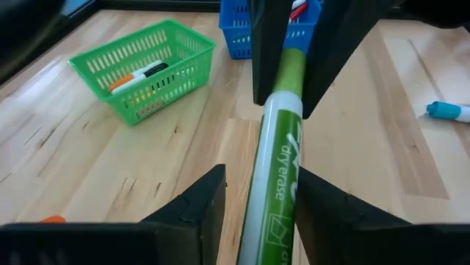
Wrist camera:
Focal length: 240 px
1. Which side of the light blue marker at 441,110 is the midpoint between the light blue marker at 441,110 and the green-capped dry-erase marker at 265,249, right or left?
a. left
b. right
a. left
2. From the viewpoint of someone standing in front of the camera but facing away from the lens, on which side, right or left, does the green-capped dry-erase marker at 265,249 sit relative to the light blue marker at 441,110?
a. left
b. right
a. left
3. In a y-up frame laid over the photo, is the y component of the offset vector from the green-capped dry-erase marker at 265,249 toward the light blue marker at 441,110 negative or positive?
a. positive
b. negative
a. positive
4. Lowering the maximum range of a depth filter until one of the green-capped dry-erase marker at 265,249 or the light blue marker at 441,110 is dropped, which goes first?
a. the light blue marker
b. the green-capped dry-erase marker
a. the light blue marker
